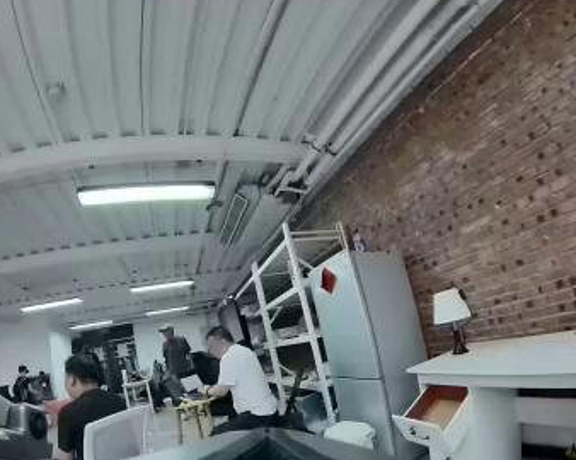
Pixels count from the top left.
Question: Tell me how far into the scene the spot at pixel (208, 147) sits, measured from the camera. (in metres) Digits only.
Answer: 2.305

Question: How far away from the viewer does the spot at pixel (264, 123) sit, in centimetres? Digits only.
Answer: 247.5

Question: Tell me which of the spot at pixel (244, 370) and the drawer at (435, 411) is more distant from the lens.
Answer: spot at pixel (244, 370)

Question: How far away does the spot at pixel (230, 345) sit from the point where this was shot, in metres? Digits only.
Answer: 1.887

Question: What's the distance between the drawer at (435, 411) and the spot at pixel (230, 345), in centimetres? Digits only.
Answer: 153.8

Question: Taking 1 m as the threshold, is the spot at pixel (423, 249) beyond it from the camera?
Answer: Yep.

